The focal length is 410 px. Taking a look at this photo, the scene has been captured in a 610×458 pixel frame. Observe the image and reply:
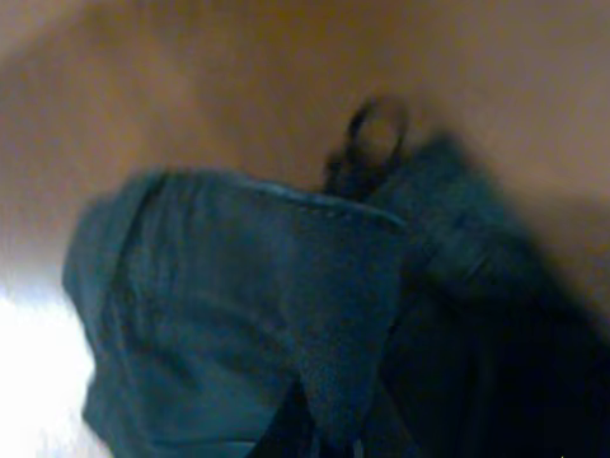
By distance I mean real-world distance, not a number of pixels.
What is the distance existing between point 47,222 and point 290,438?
308 mm

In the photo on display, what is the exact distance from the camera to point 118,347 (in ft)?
0.841

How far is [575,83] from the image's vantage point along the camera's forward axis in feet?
0.849

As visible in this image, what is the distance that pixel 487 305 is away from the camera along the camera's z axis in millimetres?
223

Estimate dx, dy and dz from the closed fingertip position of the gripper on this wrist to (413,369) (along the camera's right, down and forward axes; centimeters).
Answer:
(5.1, 4.2, 12.3)

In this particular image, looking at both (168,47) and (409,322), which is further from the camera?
(168,47)

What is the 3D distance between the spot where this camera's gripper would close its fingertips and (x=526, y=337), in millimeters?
167

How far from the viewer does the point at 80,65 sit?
0.345 m

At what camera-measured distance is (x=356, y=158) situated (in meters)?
0.274

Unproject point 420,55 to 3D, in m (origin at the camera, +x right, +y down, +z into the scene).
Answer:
(0.082, -0.124, 0.287)

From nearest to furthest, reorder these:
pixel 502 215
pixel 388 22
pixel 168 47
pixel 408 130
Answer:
pixel 502 215 → pixel 408 130 → pixel 388 22 → pixel 168 47

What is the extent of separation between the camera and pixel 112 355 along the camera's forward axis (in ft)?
0.844

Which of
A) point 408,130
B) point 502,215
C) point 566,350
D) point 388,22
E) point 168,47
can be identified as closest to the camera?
point 566,350

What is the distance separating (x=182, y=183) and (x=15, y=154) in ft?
0.477

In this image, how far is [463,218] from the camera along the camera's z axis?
240mm

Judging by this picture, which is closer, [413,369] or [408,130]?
[413,369]

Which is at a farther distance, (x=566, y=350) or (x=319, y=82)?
(x=319, y=82)

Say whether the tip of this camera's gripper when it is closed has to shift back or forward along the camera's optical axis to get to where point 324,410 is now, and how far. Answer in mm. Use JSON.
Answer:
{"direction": "back", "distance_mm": 26}

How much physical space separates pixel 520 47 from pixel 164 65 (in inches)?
10.38

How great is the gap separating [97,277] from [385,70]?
0.239 metres

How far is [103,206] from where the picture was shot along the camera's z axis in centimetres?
29.9

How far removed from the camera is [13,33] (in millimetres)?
351

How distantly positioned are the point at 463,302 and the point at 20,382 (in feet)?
0.916

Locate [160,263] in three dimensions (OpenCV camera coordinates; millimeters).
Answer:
(-89, 22, 266)

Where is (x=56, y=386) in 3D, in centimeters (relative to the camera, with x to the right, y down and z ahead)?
(-15.5, 9.8, 27.1)

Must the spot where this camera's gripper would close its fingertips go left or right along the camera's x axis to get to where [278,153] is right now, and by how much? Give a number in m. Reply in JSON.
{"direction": "left", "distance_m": 0.025}

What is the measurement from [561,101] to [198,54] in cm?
26.4
